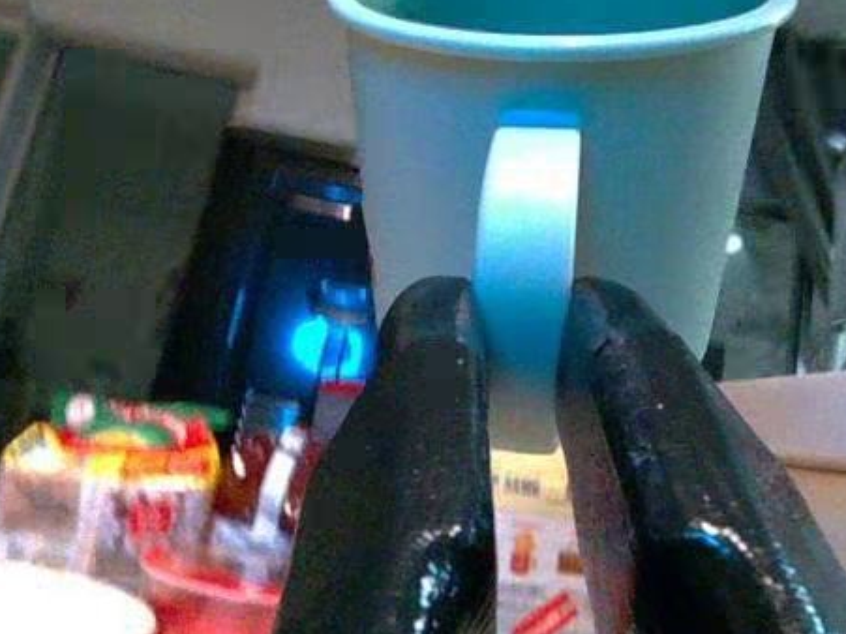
Which vertical rule-of-thirds line is the teal ceramic mug nearer to: right or left? Answer: right
Were the teal ceramic mug exchanged with an item placed at the very middle of the picture, in which direction, right or left, would the teal ceramic mug be carried? Answer: left
